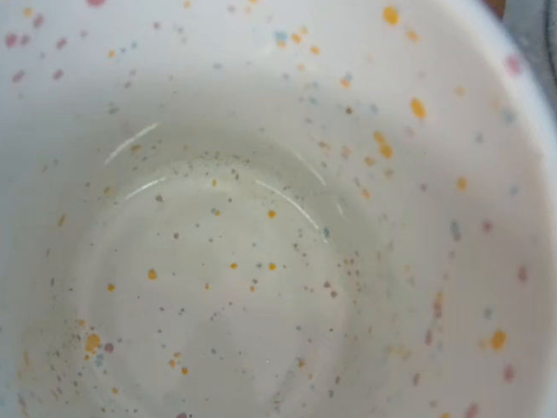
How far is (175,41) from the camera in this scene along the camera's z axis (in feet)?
0.292

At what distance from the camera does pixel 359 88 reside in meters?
0.088

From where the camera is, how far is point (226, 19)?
0.086 metres

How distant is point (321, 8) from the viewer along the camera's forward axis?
0.263ft

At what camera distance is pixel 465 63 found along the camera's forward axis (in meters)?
0.072

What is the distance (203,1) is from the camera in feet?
0.270

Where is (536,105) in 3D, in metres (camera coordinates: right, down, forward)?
(0.027, -0.010, 0.068)

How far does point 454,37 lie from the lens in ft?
0.234

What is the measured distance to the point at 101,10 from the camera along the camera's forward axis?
0.259ft

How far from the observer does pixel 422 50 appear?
2.98 inches
